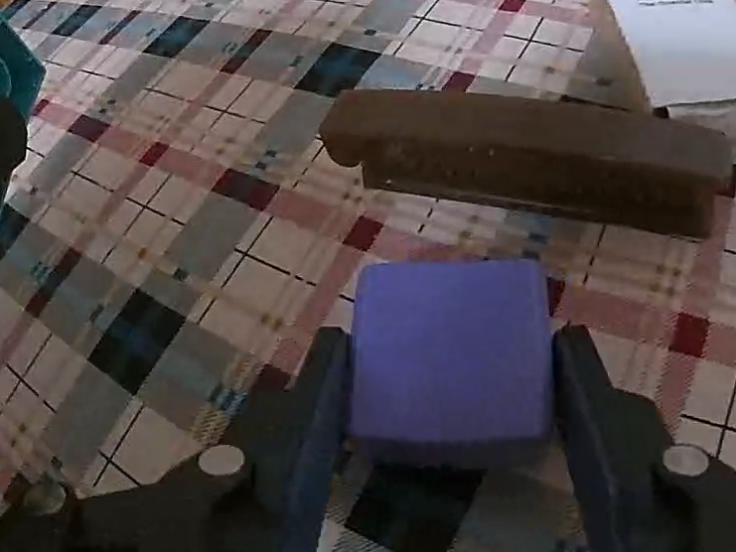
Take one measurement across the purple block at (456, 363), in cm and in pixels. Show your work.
Real size ≈ 3.7 cm
Edge pixels: (354, 363), (550, 363)
Size in the image = 550 - 354 = 196 px
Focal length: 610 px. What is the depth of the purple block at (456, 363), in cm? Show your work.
Distance from the camera = focal length · real size / size in the image = 610 · 3.7 / 196 = 11.5 cm
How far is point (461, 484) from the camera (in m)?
0.113
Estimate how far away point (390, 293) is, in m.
0.120
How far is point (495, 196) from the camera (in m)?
0.153
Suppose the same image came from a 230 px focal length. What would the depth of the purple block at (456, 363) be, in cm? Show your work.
Distance from the camera = focal length · real size / size in the image = 230 · 3.7 / 196 = 4.3 cm
